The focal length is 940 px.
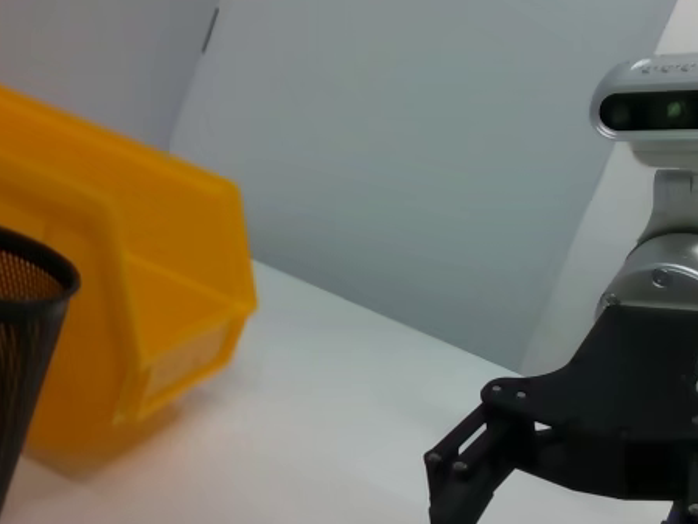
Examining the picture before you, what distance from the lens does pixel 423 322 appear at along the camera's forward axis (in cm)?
93.8

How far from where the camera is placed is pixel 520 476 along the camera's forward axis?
59.7 centimetres

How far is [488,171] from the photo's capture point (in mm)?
899

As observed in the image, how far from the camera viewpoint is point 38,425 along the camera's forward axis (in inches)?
16.53

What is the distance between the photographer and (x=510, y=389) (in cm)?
38.5

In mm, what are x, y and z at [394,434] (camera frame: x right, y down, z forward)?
(28, 107, 589)

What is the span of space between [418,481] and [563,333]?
2136 millimetres

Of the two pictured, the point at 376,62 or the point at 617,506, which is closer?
the point at 617,506

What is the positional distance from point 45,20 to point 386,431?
361 mm

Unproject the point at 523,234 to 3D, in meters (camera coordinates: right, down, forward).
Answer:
(0.168, -0.027, 0.911)

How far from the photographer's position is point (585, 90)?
0.877 meters

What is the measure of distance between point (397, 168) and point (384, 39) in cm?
12.2

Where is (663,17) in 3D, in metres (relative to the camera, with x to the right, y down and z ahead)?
(0.287, -0.224, 0.861)

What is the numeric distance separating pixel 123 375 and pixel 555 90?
1.952ft

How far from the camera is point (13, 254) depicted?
1.175 ft

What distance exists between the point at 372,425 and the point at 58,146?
250 mm

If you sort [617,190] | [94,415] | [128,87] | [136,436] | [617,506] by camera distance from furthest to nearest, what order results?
[617,190], [128,87], [617,506], [136,436], [94,415]

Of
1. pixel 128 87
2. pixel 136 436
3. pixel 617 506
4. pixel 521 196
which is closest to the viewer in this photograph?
pixel 136 436

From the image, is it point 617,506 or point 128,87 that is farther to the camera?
point 128,87

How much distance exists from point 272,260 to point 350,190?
0.106m

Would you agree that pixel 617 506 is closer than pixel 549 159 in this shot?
Yes

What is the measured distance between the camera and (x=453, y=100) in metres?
0.887

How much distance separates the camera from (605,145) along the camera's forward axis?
2.911ft
